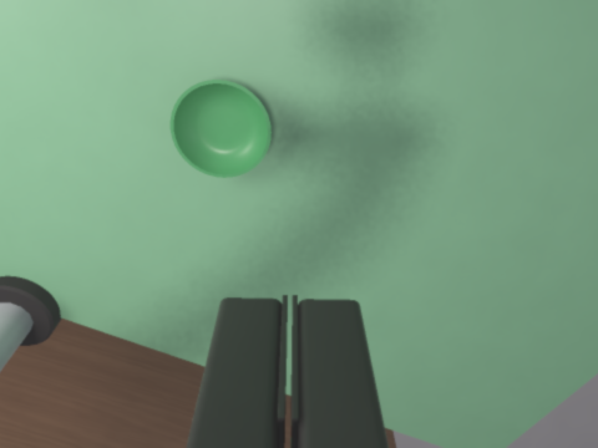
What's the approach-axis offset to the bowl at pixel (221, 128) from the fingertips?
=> 30.9 centimeters
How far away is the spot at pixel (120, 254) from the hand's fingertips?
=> 41.3 centimeters
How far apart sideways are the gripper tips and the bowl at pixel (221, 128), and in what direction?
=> 6.5 centimeters left
